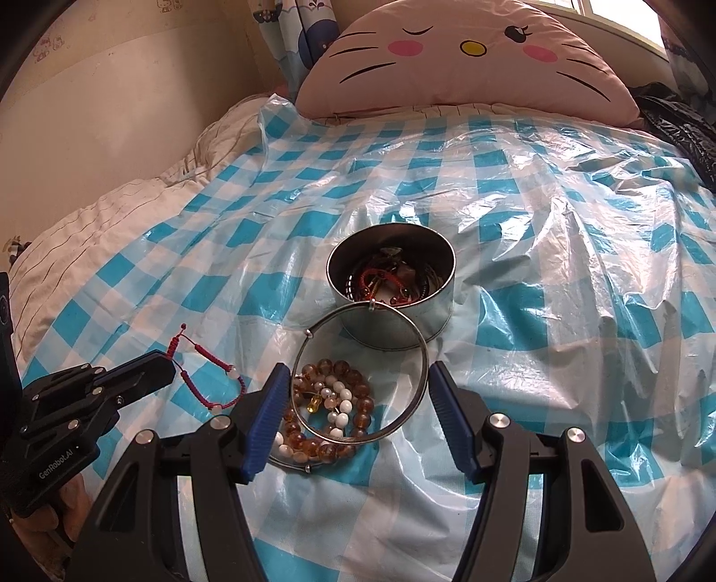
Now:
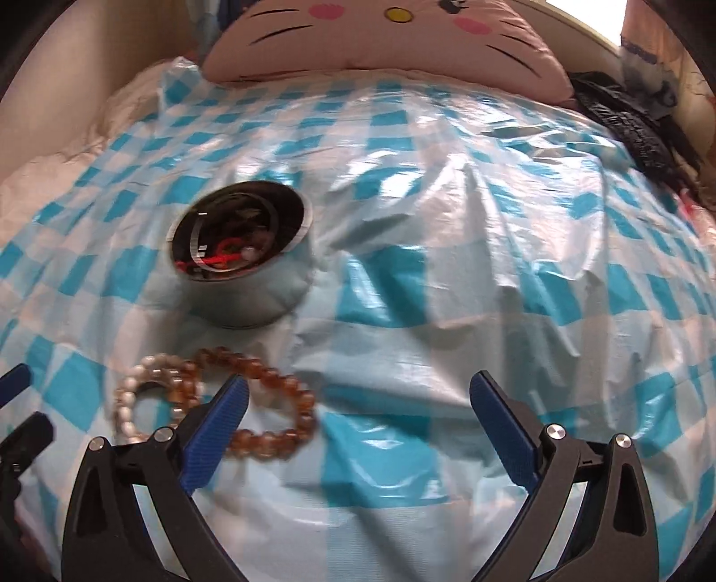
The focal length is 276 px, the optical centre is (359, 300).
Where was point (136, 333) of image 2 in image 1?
[284, 349]
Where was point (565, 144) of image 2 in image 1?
[641, 173]
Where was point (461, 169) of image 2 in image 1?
[563, 213]
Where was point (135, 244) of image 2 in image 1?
[273, 270]
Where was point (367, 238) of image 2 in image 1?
[496, 276]
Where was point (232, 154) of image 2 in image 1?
[355, 192]
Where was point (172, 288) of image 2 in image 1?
[319, 312]
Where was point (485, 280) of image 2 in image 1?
[591, 312]
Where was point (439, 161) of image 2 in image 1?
[545, 206]
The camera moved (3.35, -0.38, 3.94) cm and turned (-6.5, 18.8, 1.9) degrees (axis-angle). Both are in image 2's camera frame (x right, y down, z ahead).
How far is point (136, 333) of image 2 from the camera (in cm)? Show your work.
Match in image 1: (284, 349)
Lens distortion: too large to triangulate
Depth ~ 15.1 cm
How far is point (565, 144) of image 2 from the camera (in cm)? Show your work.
Match in image 1: (641, 173)
Lens distortion: too large to triangulate
Depth ~ 31.5 cm
